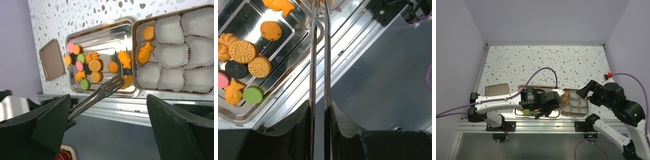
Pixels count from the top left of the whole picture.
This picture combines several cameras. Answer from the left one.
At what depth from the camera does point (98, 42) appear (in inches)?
19.47

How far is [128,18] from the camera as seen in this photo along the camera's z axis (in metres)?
0.402

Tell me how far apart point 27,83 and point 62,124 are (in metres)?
0.820

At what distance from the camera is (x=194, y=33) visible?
0.306 meters

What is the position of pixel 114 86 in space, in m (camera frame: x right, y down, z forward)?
(0.011, 0.010, 0.301)

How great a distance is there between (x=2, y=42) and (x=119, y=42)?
0.680 meters

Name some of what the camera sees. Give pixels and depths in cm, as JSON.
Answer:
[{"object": "steel tray", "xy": [100, 31], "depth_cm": 48.3}, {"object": "orange cookie", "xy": [128, 81], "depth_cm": 33.1}]

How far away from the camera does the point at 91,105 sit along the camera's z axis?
300 millimetres

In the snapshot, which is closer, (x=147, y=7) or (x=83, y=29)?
(x=147, y=7)

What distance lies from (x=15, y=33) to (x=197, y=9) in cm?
88.8

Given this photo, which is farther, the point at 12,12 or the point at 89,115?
the point at 12,12

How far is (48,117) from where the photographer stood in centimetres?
9.7

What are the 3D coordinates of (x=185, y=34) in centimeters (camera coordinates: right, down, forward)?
(17.8, -11.1, 30.6)

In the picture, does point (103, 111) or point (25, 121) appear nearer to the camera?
point (25, 121)

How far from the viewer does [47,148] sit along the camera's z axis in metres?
0.095

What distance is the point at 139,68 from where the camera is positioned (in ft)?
1.273

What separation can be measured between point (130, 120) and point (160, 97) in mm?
139

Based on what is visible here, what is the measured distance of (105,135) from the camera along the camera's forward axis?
0.538 metres
